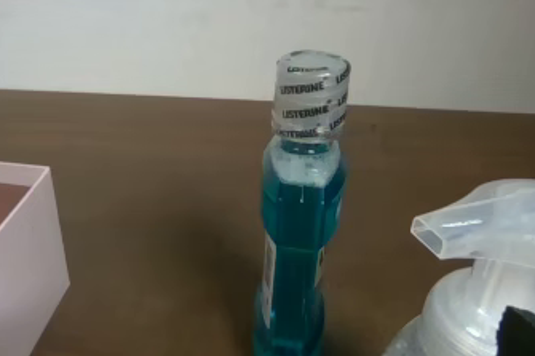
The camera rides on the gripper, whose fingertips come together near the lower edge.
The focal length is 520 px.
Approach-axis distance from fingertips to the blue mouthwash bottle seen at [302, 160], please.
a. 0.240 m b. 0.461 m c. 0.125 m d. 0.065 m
c

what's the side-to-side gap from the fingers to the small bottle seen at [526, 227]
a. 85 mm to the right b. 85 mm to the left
a

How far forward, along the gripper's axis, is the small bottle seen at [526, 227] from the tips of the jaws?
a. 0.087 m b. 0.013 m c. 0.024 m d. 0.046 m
d

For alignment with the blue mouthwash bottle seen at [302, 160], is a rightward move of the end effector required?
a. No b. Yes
b

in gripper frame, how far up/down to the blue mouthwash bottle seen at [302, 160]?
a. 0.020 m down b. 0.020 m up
a

